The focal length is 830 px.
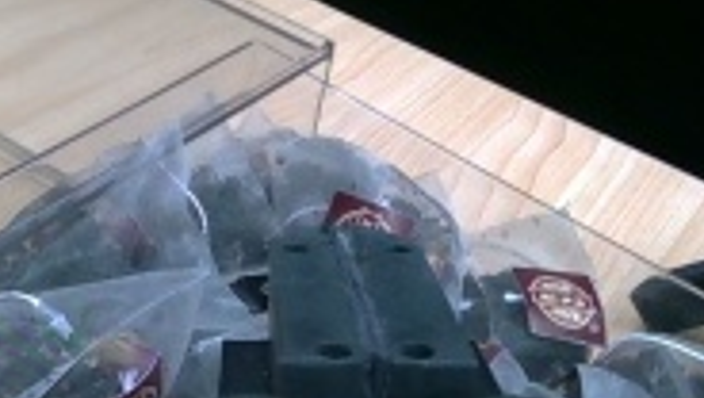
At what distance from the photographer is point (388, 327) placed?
8.9 centimetres

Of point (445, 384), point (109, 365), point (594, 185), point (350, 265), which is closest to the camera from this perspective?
point (445, 384)

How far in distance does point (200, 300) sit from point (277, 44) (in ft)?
0.33

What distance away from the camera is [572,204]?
0.39 metres

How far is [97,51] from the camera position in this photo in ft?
0.93

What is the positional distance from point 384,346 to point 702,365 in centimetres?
12.5

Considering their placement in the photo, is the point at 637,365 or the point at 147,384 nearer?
the point at 147,384

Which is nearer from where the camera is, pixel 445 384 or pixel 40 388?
pixel 445 384

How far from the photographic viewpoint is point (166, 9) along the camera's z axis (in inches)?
10.22

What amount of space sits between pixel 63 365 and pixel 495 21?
814 millimetres

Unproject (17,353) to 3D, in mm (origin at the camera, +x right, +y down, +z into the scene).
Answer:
(-56, 26, 132)

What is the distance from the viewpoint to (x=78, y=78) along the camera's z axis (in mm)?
297

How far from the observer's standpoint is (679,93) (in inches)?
30.62

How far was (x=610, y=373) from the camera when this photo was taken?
0.17 metres

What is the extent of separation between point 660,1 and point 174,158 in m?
0.69

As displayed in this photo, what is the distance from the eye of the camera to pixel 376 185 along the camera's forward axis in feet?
0.62

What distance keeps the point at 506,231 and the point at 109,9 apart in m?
0.15

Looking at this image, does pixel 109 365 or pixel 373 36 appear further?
pixel 373 36

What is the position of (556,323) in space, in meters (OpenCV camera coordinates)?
(0.045, 0.028, 0.188)

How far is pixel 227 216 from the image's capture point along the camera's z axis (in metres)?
0.19

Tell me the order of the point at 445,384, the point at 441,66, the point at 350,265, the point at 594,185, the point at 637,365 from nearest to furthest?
1. the point at 445,384
2. the point at 350,265
3. the point at 637,365
4. the point at 594,185
5. the point at 441,66

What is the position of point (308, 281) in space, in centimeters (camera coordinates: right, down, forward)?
(-0.6, 1.0, 10.1)
